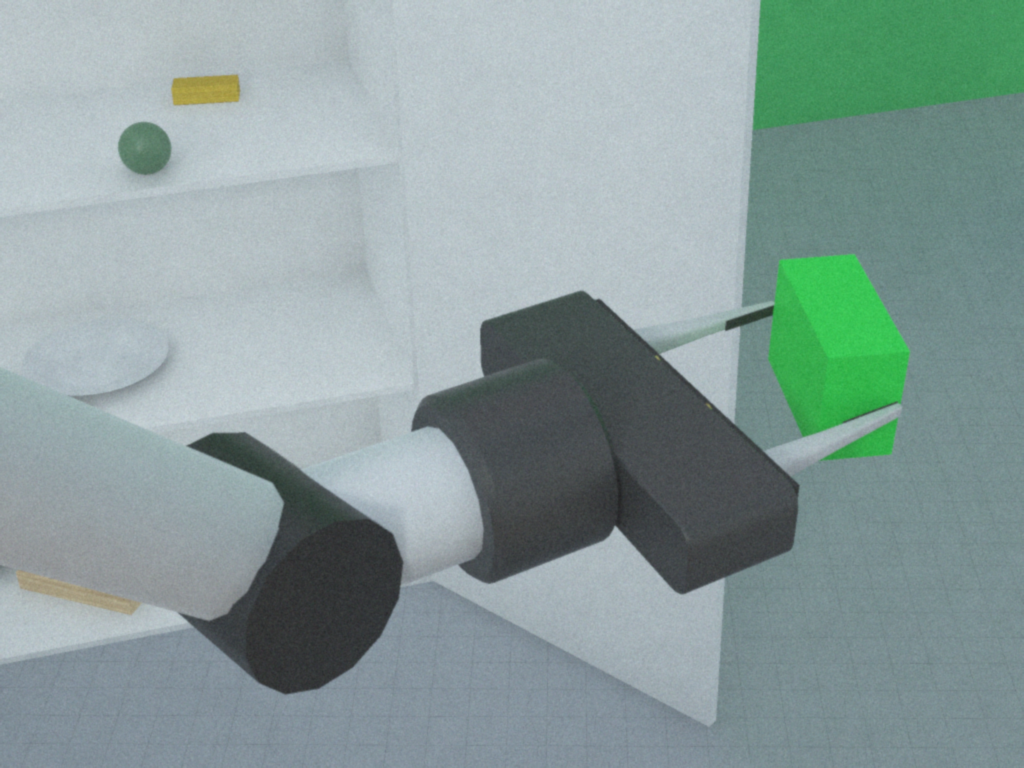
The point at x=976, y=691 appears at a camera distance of 189cm.
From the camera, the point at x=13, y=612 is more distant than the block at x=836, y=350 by 145cm.
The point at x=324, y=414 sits 226cm from the camera.
